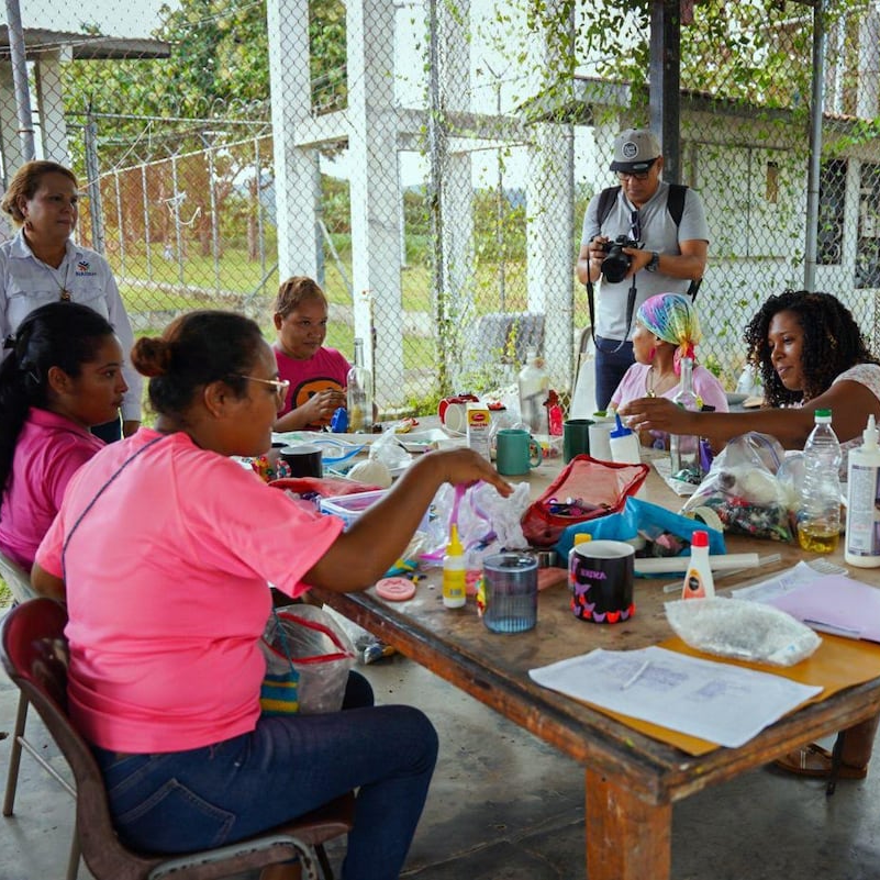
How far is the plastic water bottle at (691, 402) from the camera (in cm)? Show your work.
Edge pixels: (687, 356), (685, 481)
Real size ≈ 37.1 cm
Size in the image = √((687 − 685)² + (481 − 356)²) = 125 px
Focal length ≈ 970 px
Distance from the camera = focal length × real size ÷ size in the image = 970 × 37.1 ÷ 125 = 287.9 cm
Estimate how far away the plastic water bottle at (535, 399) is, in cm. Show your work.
Edge pixels: (532, 354), (537, 434)
Real size ≈ 30.3 cm
Size in the image = √((537 − 532)² + (434 − 354)²) = 80 px
Distance from the camera = focal length × real size ÷ size in the image = 970 × 30.3 ÷ 80 = 367.4 cm
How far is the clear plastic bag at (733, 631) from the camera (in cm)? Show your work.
Edge pixels: (664, 613), (821, 641)
Real size ≈ 25.9 cm
Size in the image = √((821 − 664)² + (641 − 613)²) = 159 px
Distance from the camera = focal length × real size ÷ size in the image = 970 × 25.9 ÷ 159 = 158.0 cm
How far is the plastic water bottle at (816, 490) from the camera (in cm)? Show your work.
Edge pixels: (823, 408), (817, 553)
Real size ≈ 32.1 cm
Size in the image = √((823 − 817)² + (553 − 408)²) = 145 px
Distance from the camera = focal length × real size ÷ size in the image = 970 × 32.1 ÷ 145 = 214.7 cm
